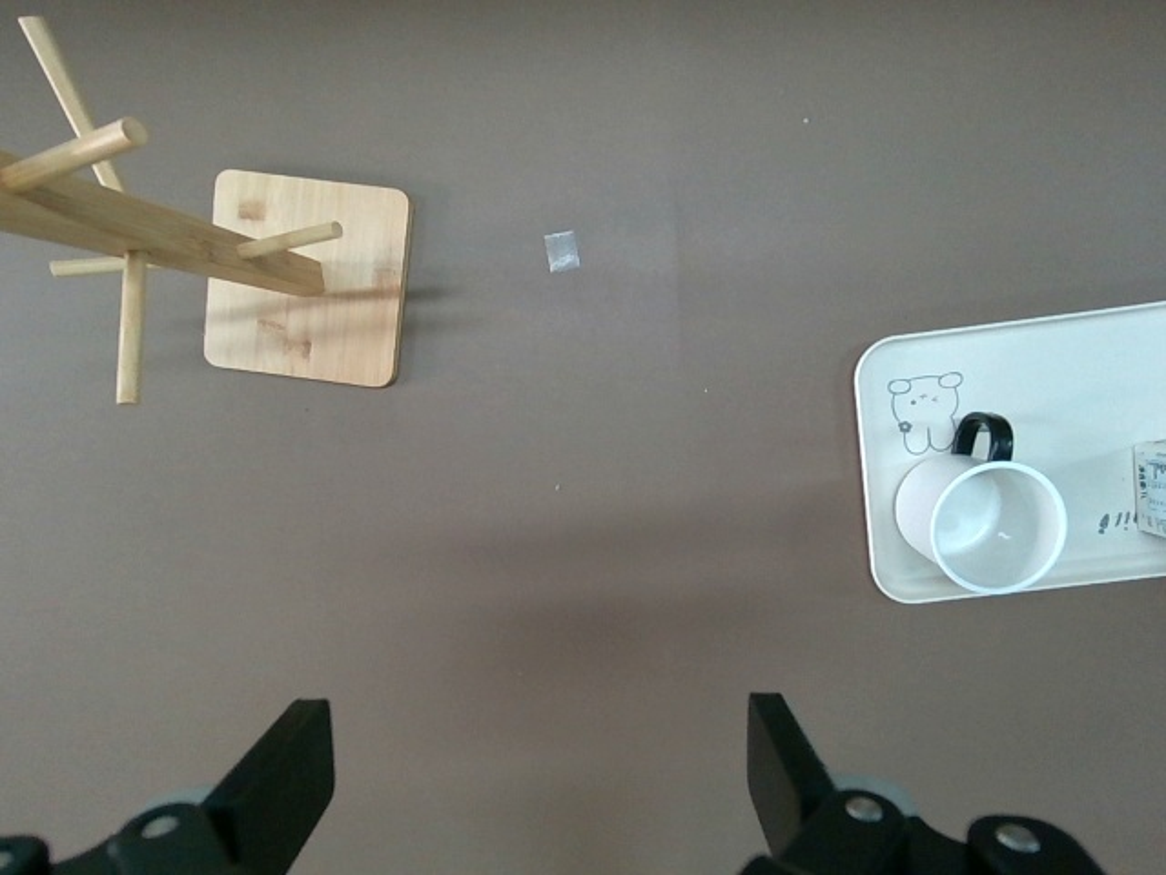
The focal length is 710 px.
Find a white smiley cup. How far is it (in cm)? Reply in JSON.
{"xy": [986, 518], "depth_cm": 57.2}
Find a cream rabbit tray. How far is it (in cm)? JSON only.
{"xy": [1075, 378], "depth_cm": 55.7}
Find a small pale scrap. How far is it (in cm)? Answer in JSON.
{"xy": [560, 245], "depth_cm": 56.4}
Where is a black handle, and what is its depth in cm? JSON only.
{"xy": [973, 423], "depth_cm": 54.7}
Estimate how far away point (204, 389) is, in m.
0.588
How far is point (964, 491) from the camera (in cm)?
57.1
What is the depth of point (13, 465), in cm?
60.2
